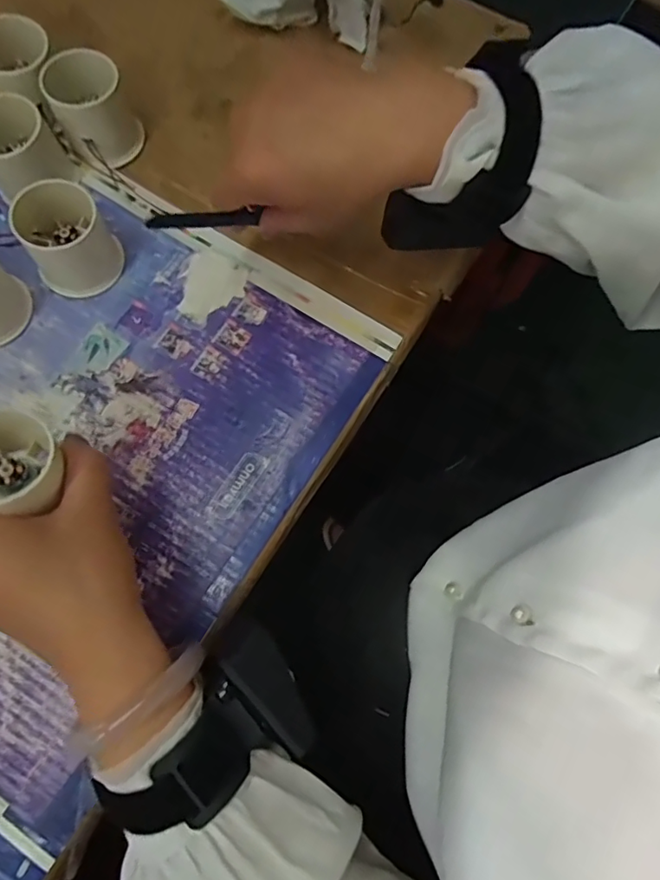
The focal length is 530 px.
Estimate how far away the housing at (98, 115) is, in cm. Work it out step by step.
Opposite edges: (63, 50), (124, 166)
Real size ≈ 9.3 cm
Size in the image = √((124 - 63)² + (166 - 50)²) = 131 px
Depth = focal length · real size / size in the image = 530 · 9.3 / 131 = 37.6 cm
